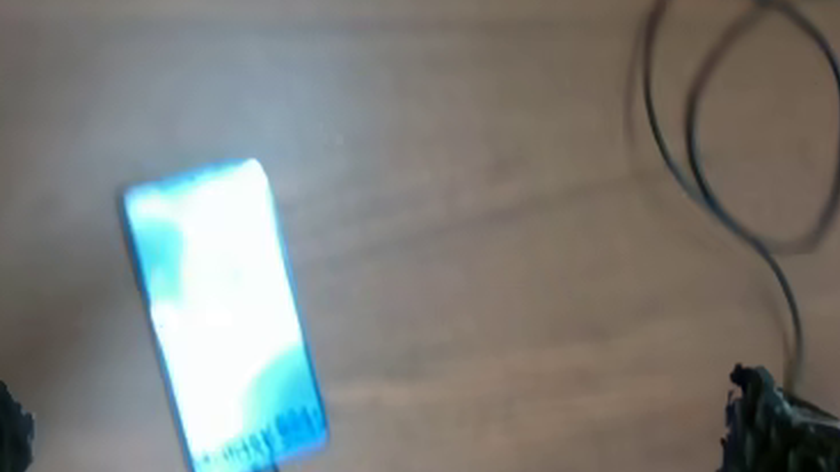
Tell me how wide the phone is. In inches, please.
Something like 2.9 inches.
How far away does the phone sit from the point where this was shot in inches?
15.4 inches.
Length of the phone (longest side) in inches?
Best guess, 6.3 inches.
